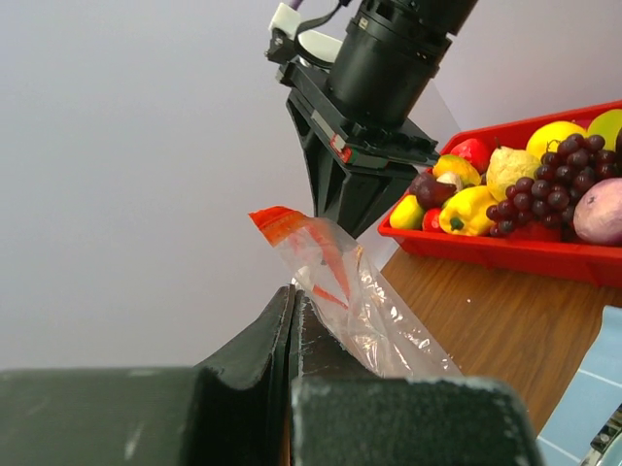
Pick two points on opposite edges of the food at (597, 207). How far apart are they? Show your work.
Physical span ≈ 6.6 cm
Edge pixels: (597, 183), (597, 244)
Apparent span = 244 - 183 = 61 px
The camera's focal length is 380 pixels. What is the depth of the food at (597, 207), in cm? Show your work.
Depth = focal length * physical span / apparent span = 380 * 6.6 / 61 = 41.1 cm
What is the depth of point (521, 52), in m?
0.662
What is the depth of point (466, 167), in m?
0.682
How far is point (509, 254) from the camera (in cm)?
50.1
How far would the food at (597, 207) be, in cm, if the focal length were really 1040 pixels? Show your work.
Depth = focal length * physical span / apparent span = 1040 * 6.6 / 61 = 112.5 cm
